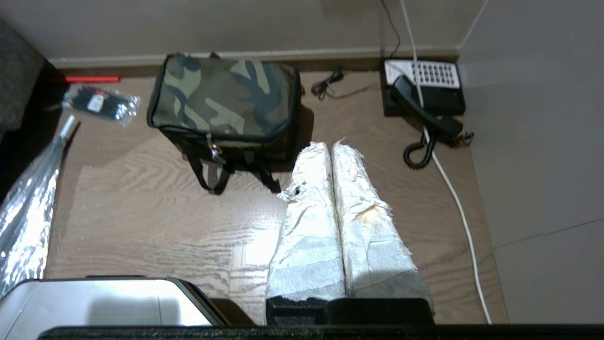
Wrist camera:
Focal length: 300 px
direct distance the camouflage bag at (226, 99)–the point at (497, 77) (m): 0.59
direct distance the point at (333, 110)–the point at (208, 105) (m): 0.35
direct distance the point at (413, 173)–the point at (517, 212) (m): 0.24
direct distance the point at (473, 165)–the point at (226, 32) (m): 0.71
